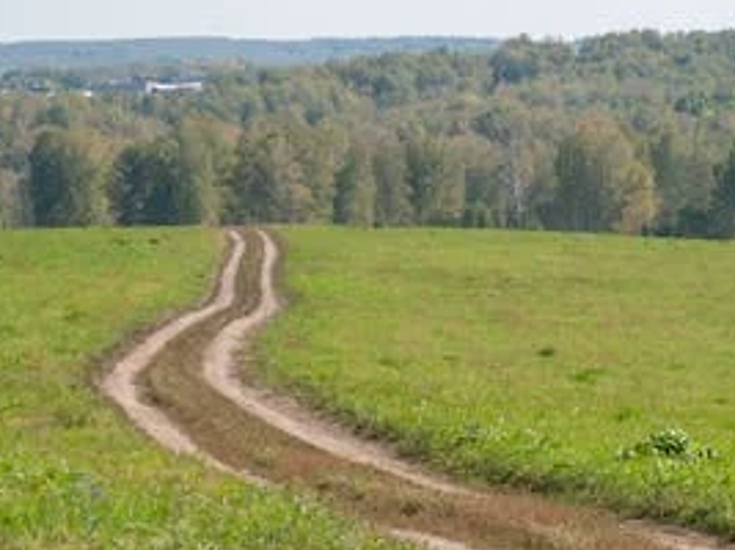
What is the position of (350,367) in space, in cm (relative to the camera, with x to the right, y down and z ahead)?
(-34, 197, 4612)

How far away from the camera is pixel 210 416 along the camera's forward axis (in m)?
37.2

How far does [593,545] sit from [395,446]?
1347 centimetres

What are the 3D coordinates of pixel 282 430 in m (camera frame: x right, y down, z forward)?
(-1.36, 2.51, 35.00)

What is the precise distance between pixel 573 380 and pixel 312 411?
976 centimetres

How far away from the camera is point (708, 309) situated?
253 ft

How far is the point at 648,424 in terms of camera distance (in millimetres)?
33920

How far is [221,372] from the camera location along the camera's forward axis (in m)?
46.8

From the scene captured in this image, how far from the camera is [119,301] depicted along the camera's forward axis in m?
69.4

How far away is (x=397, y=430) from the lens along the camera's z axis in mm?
33136

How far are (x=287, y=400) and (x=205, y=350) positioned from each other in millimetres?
11961

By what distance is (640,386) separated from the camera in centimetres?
4582

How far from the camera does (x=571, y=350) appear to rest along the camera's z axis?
5740cm

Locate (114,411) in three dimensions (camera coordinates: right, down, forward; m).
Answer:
(-4.29, 2.34, 37.50)

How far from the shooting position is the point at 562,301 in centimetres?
7939

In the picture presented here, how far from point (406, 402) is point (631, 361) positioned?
1862 cm
